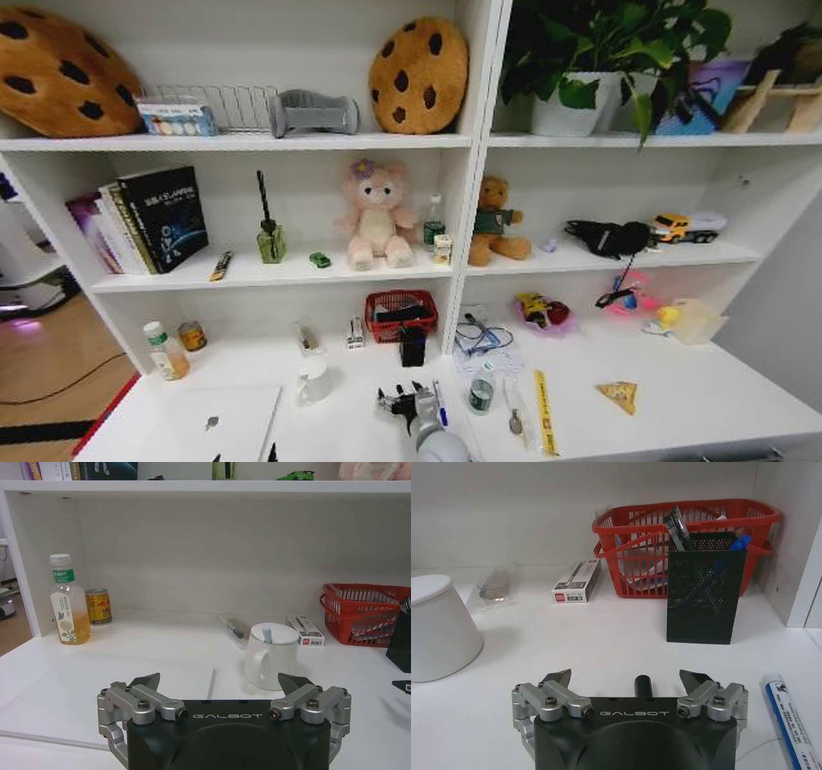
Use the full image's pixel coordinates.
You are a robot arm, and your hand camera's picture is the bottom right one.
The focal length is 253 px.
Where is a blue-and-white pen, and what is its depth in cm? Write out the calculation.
Location: (790, 718)
Edge pixels: (779, 728), (800, 719)
Size in the image = sqrt((800 - 779)^2 + (728 - 719)^2) = 23 px
Physical size: about 1.7 cm
Distance = focal length * physical size / size in the image = 253 * 1.7 / 23 = 18.7 cm
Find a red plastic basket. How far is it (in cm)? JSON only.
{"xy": [707, 526], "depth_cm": 30.1}
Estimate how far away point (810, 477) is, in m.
0.257
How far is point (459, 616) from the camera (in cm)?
28.6
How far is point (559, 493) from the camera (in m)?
0.498
